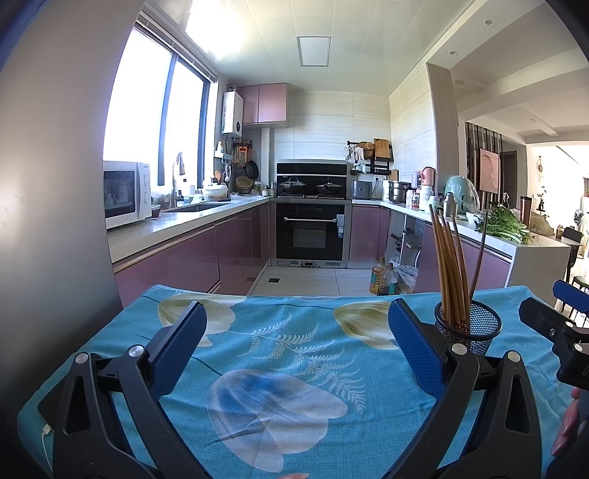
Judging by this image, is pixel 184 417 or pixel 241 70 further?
pixel 241 70

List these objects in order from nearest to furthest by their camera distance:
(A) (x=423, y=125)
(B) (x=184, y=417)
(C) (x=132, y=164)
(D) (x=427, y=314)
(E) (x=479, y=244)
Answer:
1. (B) (x=184, y=417)
2. (D) (x=427, y=314)
3. (C) (x=132, y=164)
4. (E) (x=479, y=244)
5. (A) (x=423, y=125)

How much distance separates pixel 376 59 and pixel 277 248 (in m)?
2.341

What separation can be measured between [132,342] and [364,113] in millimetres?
3225

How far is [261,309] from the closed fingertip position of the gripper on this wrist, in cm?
25.7

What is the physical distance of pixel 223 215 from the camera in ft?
4.046

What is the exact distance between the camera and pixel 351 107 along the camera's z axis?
2627mm

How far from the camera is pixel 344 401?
0.198 meters

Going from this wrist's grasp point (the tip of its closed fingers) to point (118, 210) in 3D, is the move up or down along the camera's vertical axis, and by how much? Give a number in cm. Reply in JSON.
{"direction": "up", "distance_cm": 13.5}

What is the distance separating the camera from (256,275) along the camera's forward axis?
211.8cm

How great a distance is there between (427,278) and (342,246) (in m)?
1.281

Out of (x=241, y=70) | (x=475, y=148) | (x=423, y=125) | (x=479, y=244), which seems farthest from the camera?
(x=475, y=148)

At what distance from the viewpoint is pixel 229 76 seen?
6.839 ft

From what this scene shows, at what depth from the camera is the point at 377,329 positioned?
32.3 centimetres

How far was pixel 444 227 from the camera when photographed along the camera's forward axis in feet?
0.820

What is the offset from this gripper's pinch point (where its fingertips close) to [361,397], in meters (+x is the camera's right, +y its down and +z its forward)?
(0.072, 0.143, 0.070)

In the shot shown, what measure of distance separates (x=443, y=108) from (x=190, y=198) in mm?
2313

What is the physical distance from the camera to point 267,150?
2.781 meters

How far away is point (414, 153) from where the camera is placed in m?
2.038

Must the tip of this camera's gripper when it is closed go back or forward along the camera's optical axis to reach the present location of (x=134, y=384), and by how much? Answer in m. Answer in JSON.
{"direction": "back", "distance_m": 0.085}

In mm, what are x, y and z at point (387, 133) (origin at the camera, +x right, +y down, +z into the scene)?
(1223, -1408, 2670)

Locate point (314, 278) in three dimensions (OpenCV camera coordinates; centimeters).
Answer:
(18.3, 41.0, 229.2)

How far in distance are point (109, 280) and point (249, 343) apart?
327mm

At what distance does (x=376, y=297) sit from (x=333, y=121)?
2847mm

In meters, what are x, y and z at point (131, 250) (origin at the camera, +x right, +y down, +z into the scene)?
(-0.465, 0.034, 0.516)

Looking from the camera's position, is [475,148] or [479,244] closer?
[479,244]
